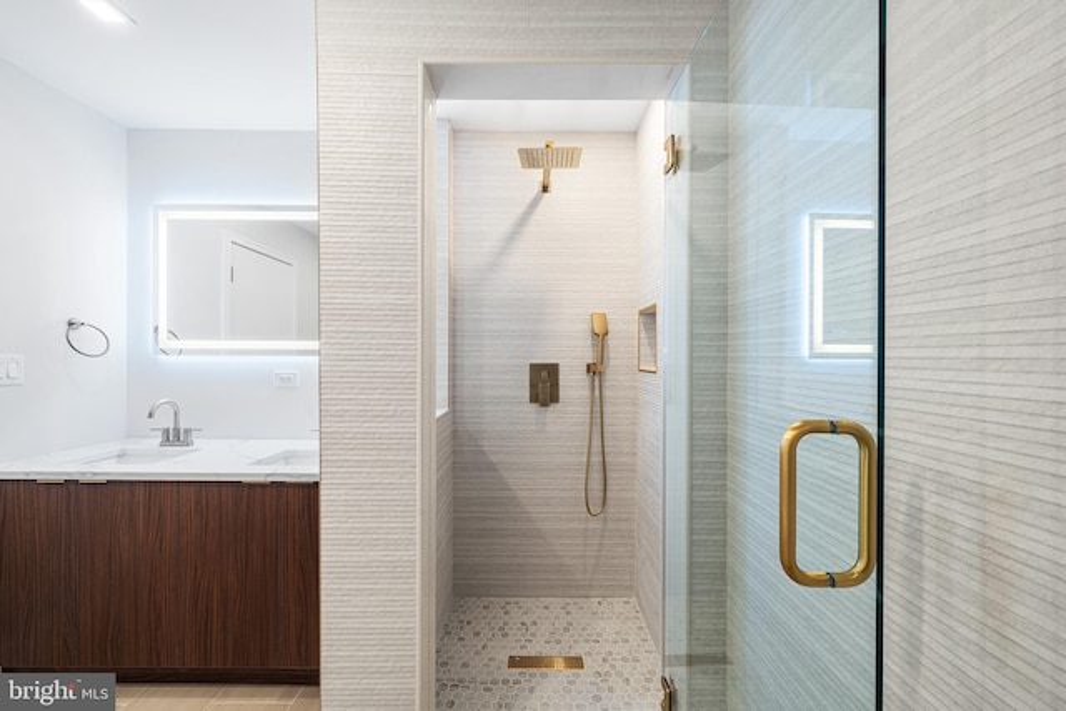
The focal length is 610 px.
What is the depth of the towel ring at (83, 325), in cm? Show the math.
Opposite edges: (64, 338), (110, 338)
True size ~ 20.1 cm
Apparent size = 110 - 64 = 46 px
Distance from the camera = focal length * true size / apparent size = 610 * 20.1 / 46 = 266.5 cm
